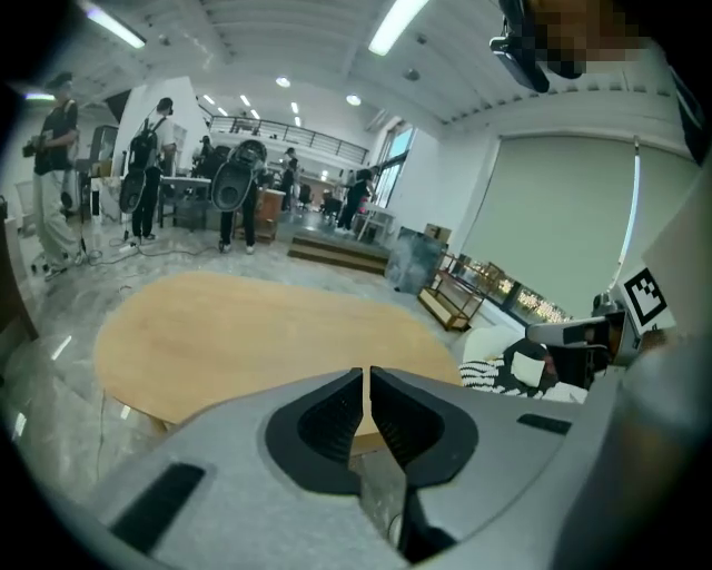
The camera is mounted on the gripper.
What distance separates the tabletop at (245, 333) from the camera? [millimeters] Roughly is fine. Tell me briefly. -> The tabletop at (245, 333) sits about 332 mm away.
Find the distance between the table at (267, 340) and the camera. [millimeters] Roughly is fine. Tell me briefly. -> The camera is 341 mm from the table at (267, 340).
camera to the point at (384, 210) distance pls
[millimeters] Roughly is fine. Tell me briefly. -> 2902 mm.
